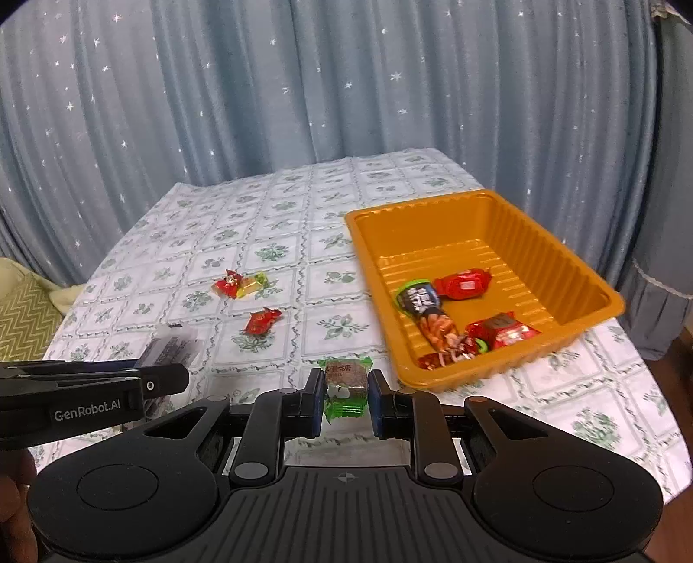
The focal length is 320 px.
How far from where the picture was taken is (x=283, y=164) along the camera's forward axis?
84.3cm

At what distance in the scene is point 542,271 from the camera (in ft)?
1.027

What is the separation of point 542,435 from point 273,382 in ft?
0.882

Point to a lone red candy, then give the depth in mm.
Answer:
(262,321), 350 mm

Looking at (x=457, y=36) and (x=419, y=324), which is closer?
(x=419, y=324)

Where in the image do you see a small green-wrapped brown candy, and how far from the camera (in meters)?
(345, 383), 0.132 meters

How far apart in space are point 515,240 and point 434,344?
0.185 m

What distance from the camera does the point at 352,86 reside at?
0.767 m

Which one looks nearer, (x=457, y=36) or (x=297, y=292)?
(x=297, y=292)

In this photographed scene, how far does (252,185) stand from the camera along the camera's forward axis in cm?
77.7

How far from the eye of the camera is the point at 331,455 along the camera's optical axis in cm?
23.7

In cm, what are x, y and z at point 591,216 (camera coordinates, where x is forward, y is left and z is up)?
(99.0, -98.2, 33.5)

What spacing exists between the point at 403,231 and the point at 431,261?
0.177ft

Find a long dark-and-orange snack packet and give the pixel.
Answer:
(427, 314)

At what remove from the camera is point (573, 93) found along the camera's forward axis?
738 mm

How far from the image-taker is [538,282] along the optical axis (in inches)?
12.70

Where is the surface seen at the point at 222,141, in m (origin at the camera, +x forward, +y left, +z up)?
(0.827, 0.361, 0.467)

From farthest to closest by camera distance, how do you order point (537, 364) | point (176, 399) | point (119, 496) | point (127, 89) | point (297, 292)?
point (127, 89)
point (297, 292)
point (176, 399)
point (537, 364)
point (119, 496)

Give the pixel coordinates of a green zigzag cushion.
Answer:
(22,316)

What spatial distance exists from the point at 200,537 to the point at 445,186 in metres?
0.638

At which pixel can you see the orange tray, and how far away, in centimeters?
(576, 269), 26.2 centimeters

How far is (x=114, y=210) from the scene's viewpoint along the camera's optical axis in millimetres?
875
